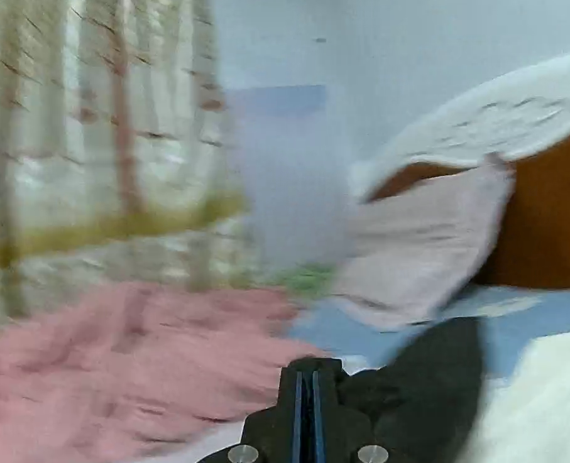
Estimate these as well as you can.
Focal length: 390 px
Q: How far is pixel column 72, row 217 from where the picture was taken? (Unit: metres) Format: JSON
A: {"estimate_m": 1.060}
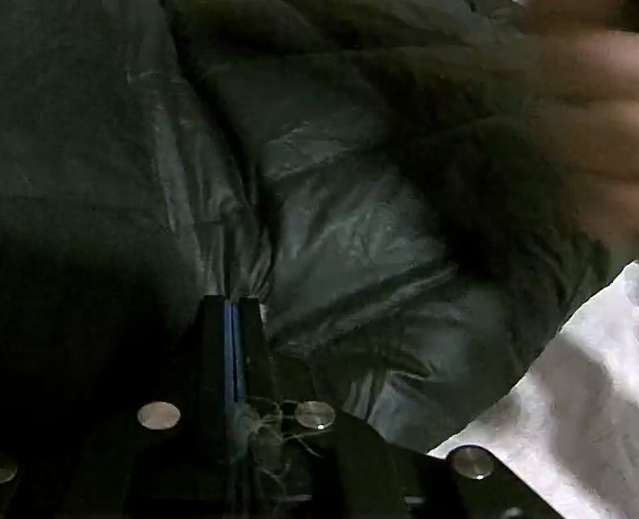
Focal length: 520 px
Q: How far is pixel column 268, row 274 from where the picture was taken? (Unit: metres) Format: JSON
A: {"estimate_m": 0.128}
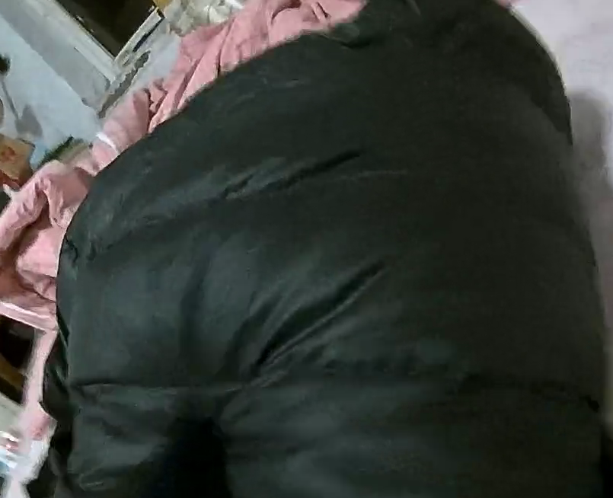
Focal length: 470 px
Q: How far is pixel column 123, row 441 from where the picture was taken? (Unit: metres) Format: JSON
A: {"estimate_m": 0.110}
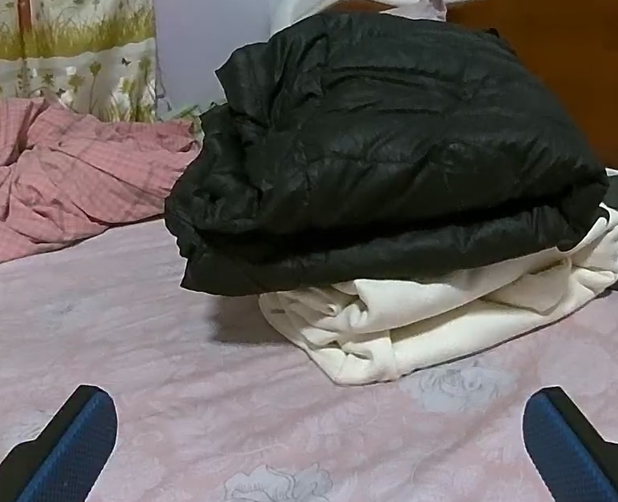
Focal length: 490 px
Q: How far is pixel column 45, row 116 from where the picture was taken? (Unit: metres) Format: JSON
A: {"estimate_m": 0.848}
